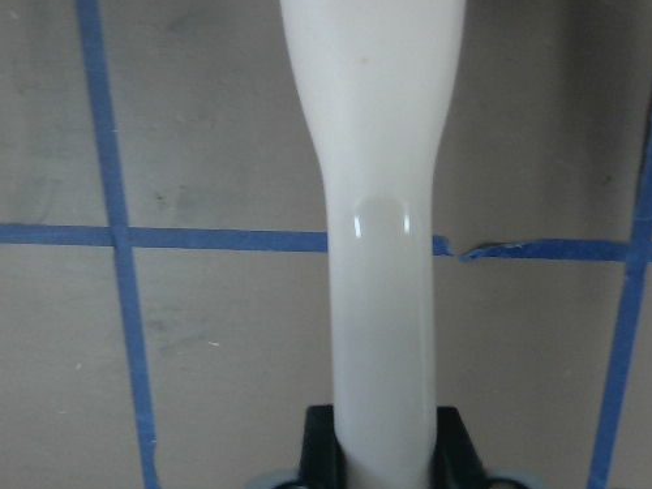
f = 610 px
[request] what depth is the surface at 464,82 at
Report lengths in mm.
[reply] The camera is 248 mm from the surface at 464,82.
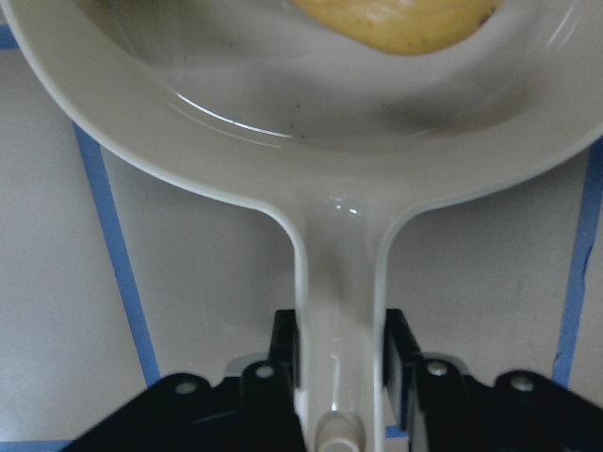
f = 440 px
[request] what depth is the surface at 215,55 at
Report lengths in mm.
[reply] The camera is 185 mm from the surface at 215,55.
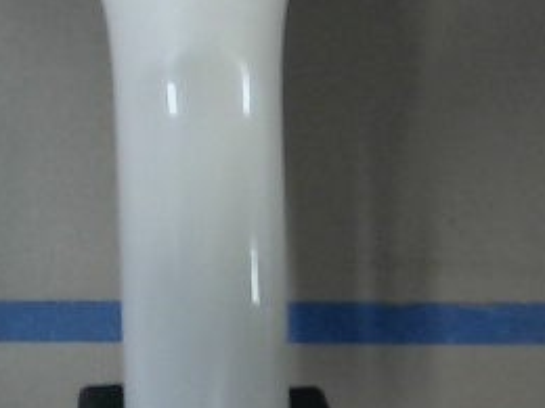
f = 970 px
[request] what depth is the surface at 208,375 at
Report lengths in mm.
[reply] The camera is 129 mm from the surface at 208,375.
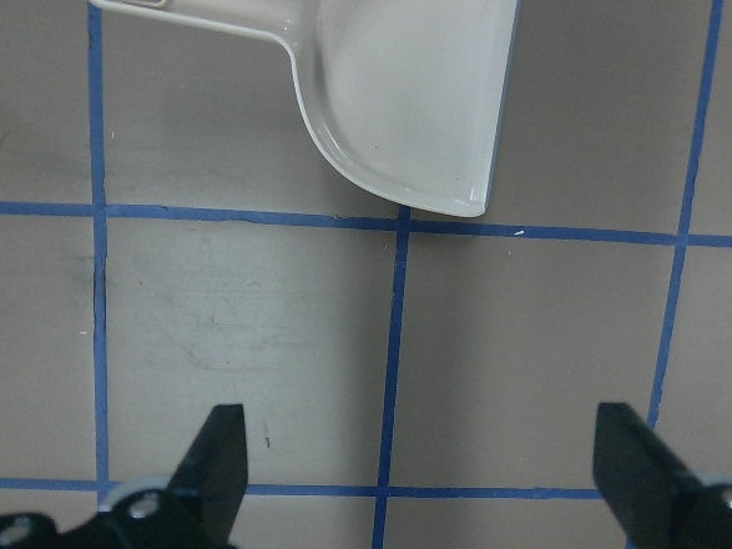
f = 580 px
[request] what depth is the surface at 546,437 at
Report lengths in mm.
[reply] The camera is 515 mm from the surface at 546,437.
